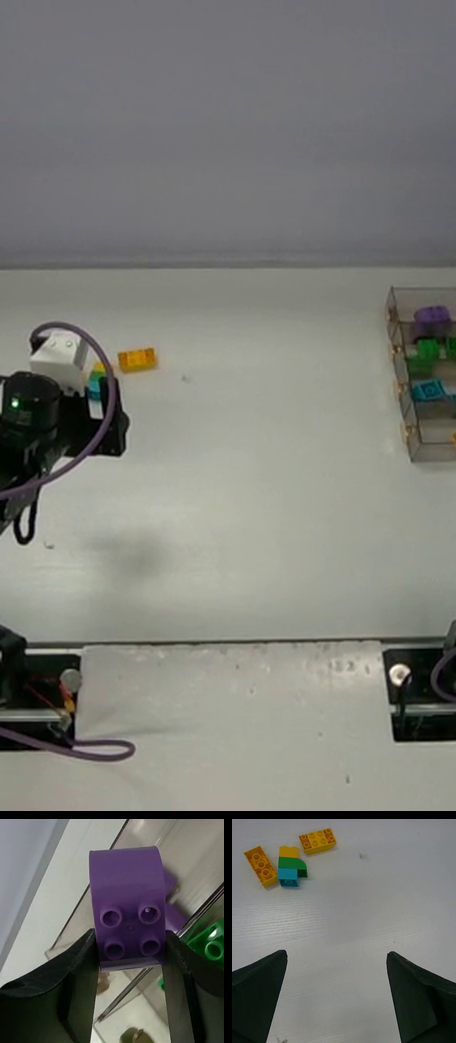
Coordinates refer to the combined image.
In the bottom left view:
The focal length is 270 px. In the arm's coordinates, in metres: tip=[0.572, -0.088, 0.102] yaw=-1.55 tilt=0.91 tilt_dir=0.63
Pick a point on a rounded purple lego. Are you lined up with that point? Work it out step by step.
Rounded purple lego: at (124, 896)
Going straight down, the gripper lands at: (195, 910)
Error right in the image ≈ 0.017 m (as if seen from straight overhead; perspective puts the point's pixel left of the landing spot)
Error up in the image ≈ 0.026 m
Image right, in the arm's axes = (cos(yaw), sin(yaw)) = (cos(-1.55), sin(-1.55)) = (0.021, -1.000)
Image up, in the arm's axes = (-sin(yaw), cos(yaw)) = (1.000, 0.021)
Move = error right × image right + error up × image up = 0.017 × (0.021, -1.000) + 0.026 × (1.000, 0.021) = (0.026, -0.016) m
Goal = tip + move = (0.572, -0.088) + (0.026, -0.016) = (0.598, -0.104) m
Distance to move = √(0.026² + (-0.016)²) = 0.031 m
Lined up (within 0.02 m)? 0.031 ≥ 0.02, so no
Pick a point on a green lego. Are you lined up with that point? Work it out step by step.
Green lego: at (219, 946)
Going straight down, the gripper lands at: (195, 910)
Error right in the image ≈ 0.028 m
Error up in the image ≈ -0.019 m
Image right, in the arm's axes = (cos(yaw), sin(yaw)) = (cos(-1.55), sin(-1.55)) = (0.021, -1.000)
Image up, in the arm's axes = (-sin(yaw), cos(yaw)) = (1.000, 0.021)
Move = error right × image right + error up × image up = 0.028 × (0.021, -1.000) + (-0.019) × (1.000, 0.021) = (-0.018, -0.028) m
Goal = tip + move = (0.572, -0.088) + (-0.018, -0.028) = (0.554, -0.116) m
Distance to move = √((-0.018)² + (-0.028)²) = 0.033 m
Lined up (within 0.02 m)? 0.033 ≥ 0.02, so no
